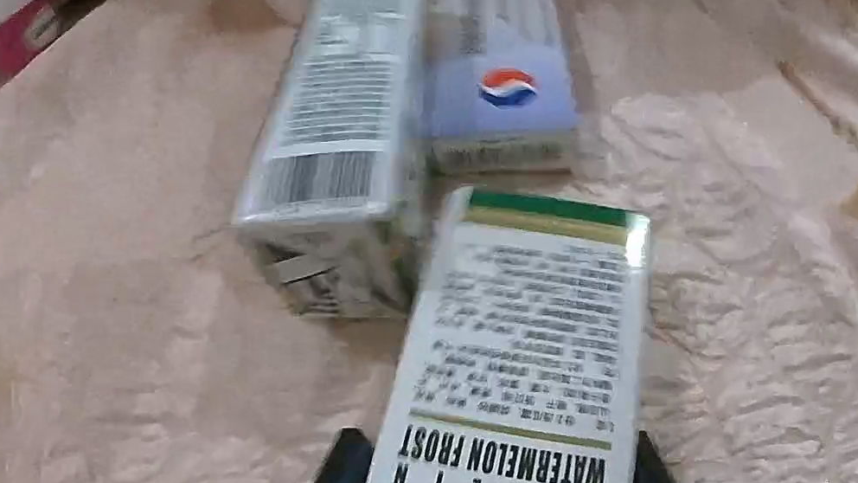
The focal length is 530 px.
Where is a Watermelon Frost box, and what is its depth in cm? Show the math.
Position in the image: (519, 408)
Edge pixels: (387, 403), (635, 446)
Span in the image = sqrt((635 - 387)**2 + (446 - 403)**2) = 252 px
Physical span ~ 4.8 cm
Depth = focal length * physical span / span in the image = 530 * 4.8 / 252 = 10.1 cm
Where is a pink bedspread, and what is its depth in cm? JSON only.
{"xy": [847, 401], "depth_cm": 12.5}
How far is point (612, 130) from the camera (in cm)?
17.1
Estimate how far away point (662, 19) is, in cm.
19.6
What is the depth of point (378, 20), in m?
0.128
